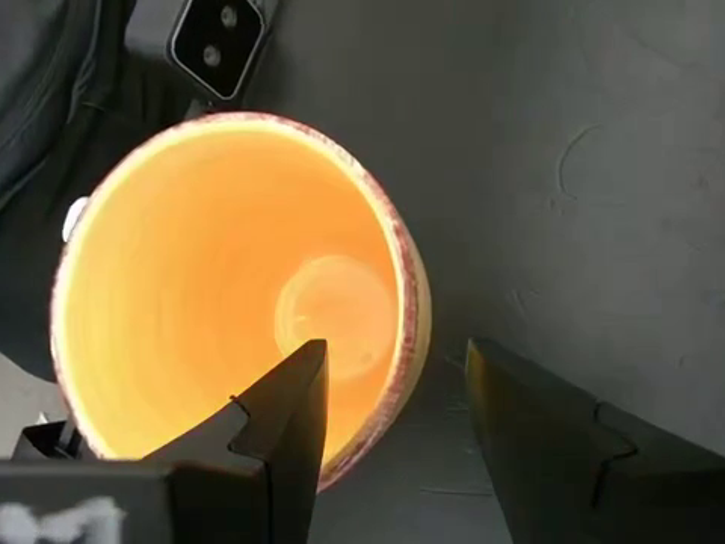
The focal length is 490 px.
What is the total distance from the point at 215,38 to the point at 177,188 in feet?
0.349

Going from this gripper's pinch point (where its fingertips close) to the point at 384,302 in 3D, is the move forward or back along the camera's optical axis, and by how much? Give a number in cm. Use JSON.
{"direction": "forward", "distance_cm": 7.4}

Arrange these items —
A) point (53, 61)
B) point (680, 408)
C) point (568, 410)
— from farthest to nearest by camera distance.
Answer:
point (53, 61)
point (680, 408)
point (568, 410)

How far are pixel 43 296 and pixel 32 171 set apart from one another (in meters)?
0.123

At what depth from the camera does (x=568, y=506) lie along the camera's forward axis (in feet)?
0.217

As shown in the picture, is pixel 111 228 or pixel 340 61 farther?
pixel 340 61

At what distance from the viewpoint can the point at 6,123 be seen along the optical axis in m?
0.436

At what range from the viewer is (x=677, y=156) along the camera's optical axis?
176mm

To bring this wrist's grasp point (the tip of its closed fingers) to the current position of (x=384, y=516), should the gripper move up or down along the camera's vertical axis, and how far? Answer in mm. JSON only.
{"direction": "down", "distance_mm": 71}

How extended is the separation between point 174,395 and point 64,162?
434 mm

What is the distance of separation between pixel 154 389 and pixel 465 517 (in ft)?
0.389

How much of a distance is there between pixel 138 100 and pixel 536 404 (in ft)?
1.634

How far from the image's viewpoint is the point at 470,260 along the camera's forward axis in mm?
188

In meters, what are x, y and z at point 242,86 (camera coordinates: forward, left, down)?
(0.217, 0.054, -0.082)

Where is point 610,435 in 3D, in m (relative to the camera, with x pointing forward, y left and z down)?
(0.064, -0.032, 0.021)

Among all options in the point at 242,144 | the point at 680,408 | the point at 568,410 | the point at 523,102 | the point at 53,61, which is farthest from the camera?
the point at 53,61

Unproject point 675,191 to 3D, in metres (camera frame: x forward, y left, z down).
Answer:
(0.174, -0.110, -0.028)

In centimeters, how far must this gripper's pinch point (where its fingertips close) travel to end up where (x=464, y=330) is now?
8.2

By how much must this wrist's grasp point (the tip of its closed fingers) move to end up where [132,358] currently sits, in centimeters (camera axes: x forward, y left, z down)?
(1.0, 6.4, 0.2)

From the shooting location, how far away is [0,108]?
430mm

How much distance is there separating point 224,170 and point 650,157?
150 millimetres

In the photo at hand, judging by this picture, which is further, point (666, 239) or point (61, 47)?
point (61, 47)

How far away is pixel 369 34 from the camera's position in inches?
8.29

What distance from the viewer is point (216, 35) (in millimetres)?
194

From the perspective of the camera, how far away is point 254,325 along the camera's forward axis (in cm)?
17.6

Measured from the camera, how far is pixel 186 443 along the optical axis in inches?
2.40
